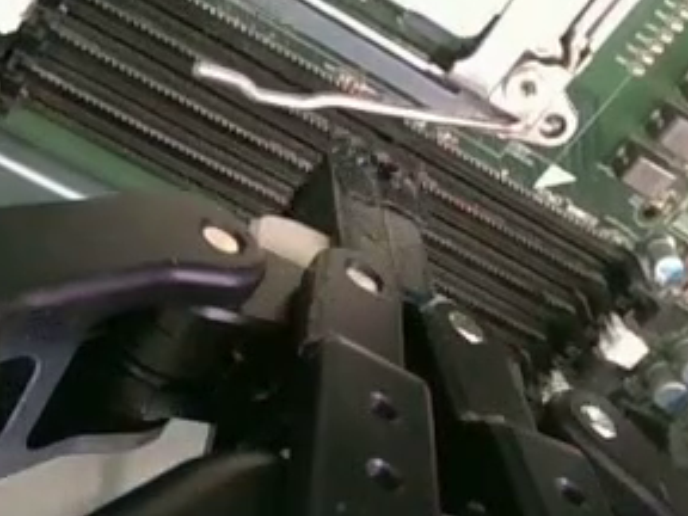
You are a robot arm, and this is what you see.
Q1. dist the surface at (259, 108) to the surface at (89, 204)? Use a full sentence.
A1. A straight line from the surface at (259, 108) to the surface at (89, 204) would be 9.4 centimetres long.

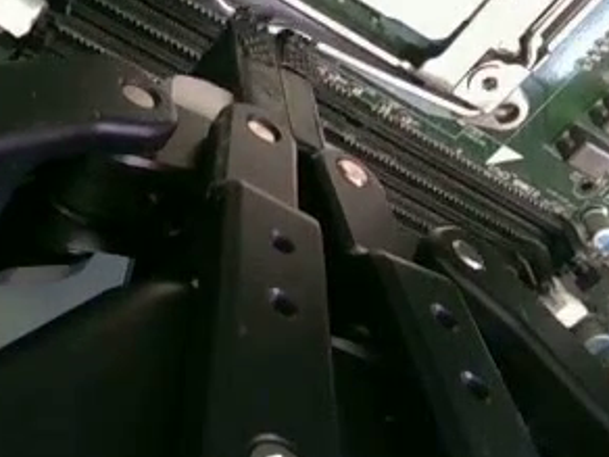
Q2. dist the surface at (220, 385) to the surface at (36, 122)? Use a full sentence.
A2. A straight line from the surface at (220, 385) to the surface at (36, 122) would be 4.0 centimetres long.

